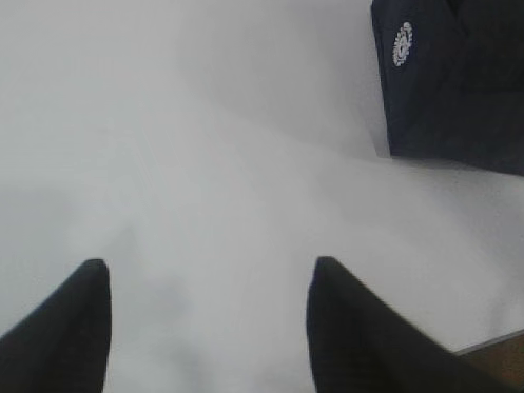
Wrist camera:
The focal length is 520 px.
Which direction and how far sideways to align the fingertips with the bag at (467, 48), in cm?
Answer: 17.2 cm right
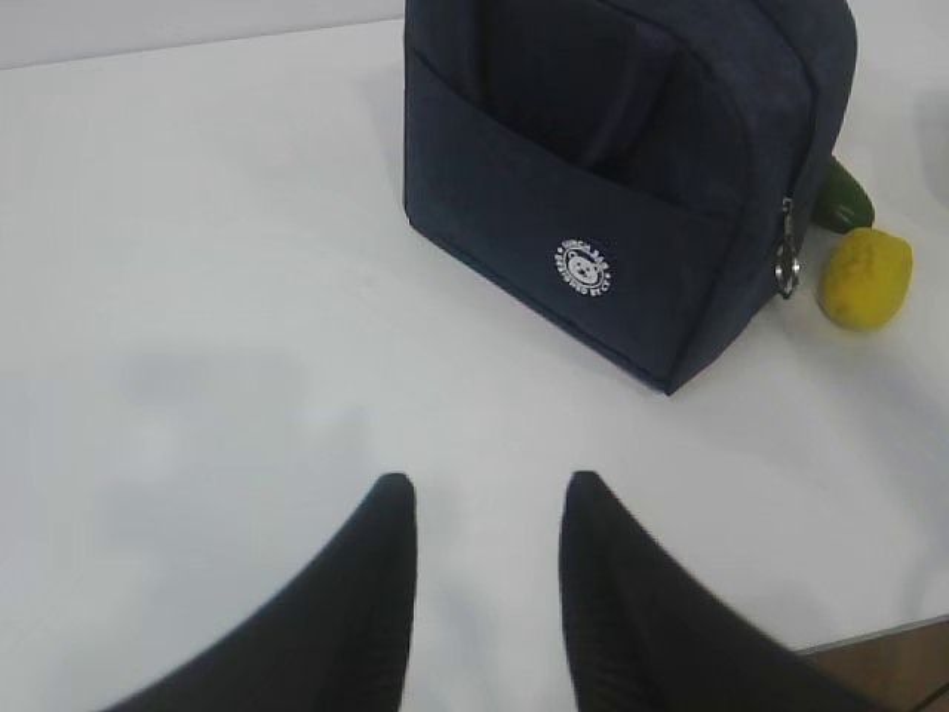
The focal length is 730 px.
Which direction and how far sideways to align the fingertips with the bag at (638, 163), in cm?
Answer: 6.9 cm right
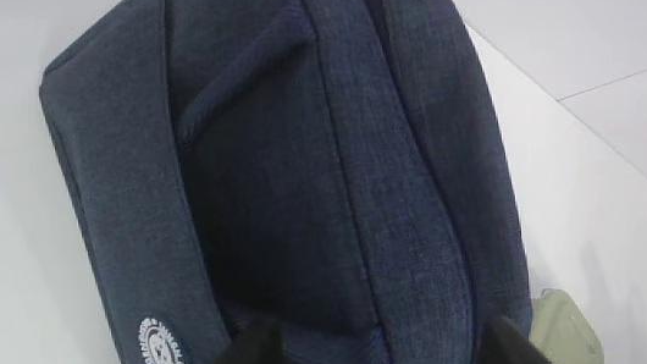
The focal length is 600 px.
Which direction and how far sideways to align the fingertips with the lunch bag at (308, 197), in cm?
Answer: 2.4 cm left
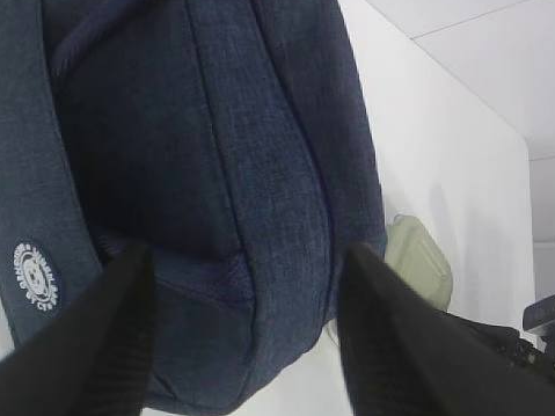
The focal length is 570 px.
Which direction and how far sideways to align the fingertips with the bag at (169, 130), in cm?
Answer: 2.7 cm left
